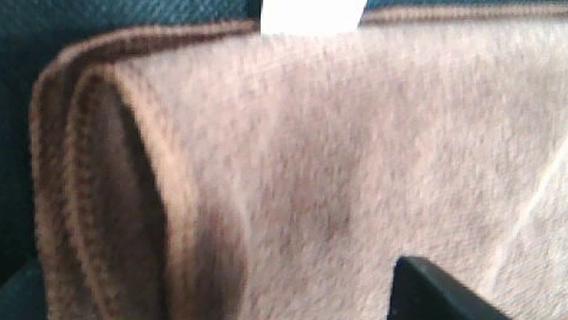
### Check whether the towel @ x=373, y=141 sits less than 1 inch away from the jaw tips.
no

